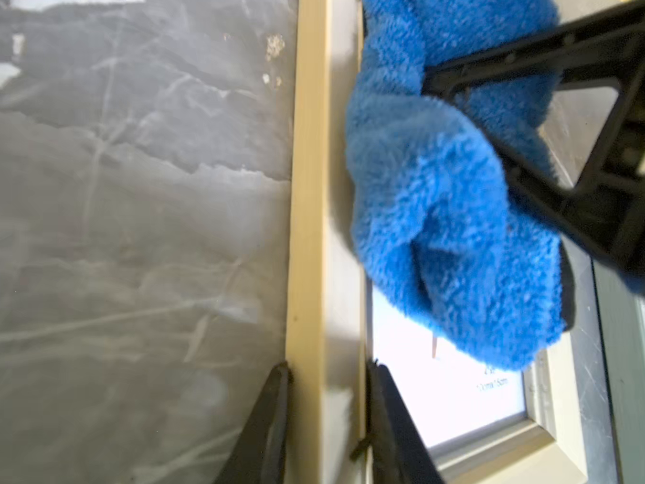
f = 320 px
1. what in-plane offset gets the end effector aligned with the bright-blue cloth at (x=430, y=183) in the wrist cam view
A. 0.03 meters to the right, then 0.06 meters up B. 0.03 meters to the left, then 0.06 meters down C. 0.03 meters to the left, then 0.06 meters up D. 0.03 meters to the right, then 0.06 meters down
A. 0.03 meters to the right, then 0.06 meters up
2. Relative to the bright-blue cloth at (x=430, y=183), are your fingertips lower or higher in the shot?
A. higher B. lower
B. lower
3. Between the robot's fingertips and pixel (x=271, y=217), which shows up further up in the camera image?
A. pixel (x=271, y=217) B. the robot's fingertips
A. pixel (x=271, y=217)
